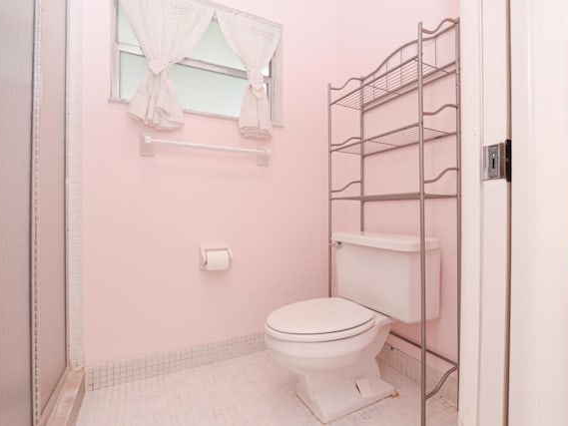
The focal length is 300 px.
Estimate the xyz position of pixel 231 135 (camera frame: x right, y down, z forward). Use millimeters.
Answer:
(-284, -419, 1610)

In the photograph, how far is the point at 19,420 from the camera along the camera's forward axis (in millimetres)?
767

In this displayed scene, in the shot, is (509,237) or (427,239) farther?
(427,239)

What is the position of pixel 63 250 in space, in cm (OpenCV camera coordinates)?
(-91, 16, 124)

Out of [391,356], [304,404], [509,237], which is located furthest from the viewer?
[391,356]

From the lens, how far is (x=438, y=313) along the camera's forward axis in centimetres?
125

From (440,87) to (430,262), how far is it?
743 millimetres

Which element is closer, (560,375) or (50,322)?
(560,375)

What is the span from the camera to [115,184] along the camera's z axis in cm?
138

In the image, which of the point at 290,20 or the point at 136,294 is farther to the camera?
the point at 290,20

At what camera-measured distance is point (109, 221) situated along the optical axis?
4.48 feet

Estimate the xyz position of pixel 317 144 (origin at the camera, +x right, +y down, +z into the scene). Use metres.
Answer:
(0.21, -0.43, 1.85)

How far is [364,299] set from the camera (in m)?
1.33

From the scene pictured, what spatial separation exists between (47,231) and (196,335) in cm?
83

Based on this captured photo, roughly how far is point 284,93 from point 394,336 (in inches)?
57.6

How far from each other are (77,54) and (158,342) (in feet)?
4.47

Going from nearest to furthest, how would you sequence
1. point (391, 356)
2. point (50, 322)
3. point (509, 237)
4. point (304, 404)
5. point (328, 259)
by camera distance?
point (509, 237), point (50, 322), point (304, 404), point (391, 356), point (328, 259)

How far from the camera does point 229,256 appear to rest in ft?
4.94

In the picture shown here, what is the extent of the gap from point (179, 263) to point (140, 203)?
13.6 inches

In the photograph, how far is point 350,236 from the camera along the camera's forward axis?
1.37 metres

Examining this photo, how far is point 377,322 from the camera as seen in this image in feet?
3.89

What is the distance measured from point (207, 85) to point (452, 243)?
146 centimetres

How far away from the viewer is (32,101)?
90 cm
